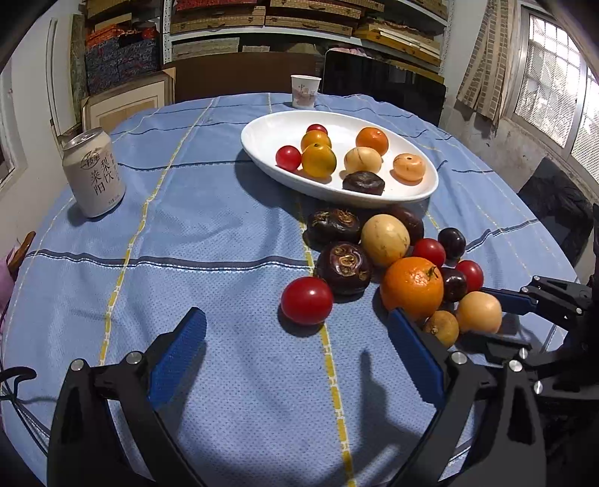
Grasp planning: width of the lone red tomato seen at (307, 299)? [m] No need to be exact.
0.03 meters
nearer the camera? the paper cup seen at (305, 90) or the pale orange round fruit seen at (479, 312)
the pale orange round fruit
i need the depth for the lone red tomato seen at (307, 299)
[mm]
126 millimeters
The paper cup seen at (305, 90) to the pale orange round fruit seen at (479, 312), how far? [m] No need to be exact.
0.53 meters
